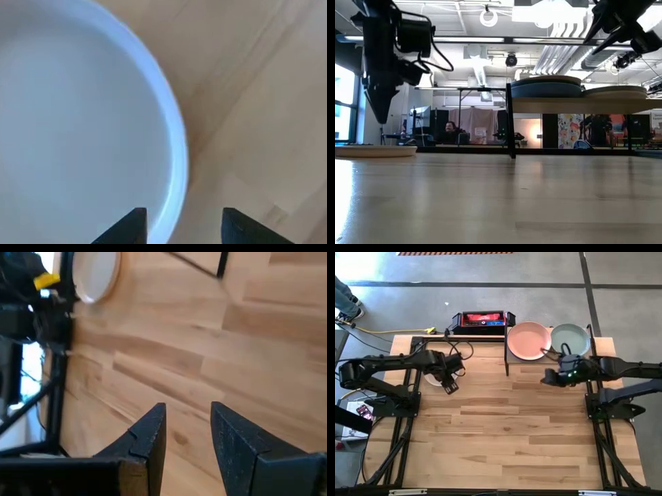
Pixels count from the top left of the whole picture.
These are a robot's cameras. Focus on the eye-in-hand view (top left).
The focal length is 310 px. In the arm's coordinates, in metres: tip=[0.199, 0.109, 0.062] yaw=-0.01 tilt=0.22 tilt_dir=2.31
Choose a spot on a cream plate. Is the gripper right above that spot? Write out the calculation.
Cream plate: at (35, 137)
Spot straight below the gripper: (197, 177)
Error right in the picture ≈ -0.099 m
Error up in the picture ≈ 0.023 m
Picture right, in the arm's axes = (cos(yaw), sin(yaw)) = (cos(-0.01), sin(-0.01)) = (1.000, -0.010)
Picture up, in the arm's axes = (-sin(yaw), cos(yaw)) = (0.010, 1.000)
Move = error right × picture right + error up × picture up = -0.099 × (1.000, -0.010) + 0.023 × (0.010, 1.000) = (-0.099, 0.024) m
Goal = tip + move = (0.199, 0.109) + (-0.099, 0.024) = (0.100, 0.133) m
Length of the move = √((-0.099)² + 0.024²) = 0.102 m
Lined up (within 0.02 m)? 0.102 ≥ 0.02, so no
